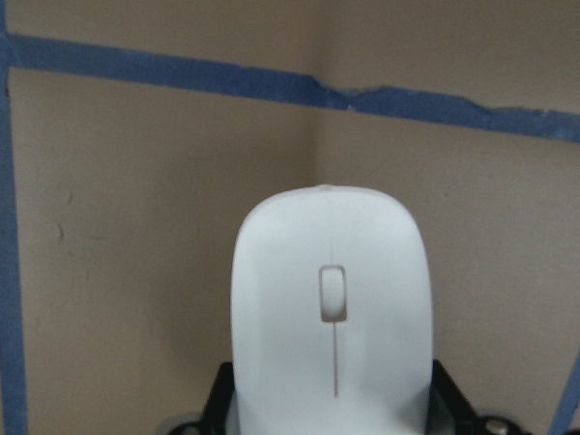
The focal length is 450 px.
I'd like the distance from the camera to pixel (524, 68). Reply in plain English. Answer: The image puts pixel (524, 68) at a depth of 15.5cm.
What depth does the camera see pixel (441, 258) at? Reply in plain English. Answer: From the viewpoint of this photo, pixel (441, 258) is 17.5cm away.
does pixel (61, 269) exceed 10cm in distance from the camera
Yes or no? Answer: Yes
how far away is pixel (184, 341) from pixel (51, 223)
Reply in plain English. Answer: Pixel (51, 223) and pixel (184, 341) sit about 6.6cm from each other.
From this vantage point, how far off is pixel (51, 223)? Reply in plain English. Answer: From where the picture was taken, pixel (51, 223) is about 16.2cm away.
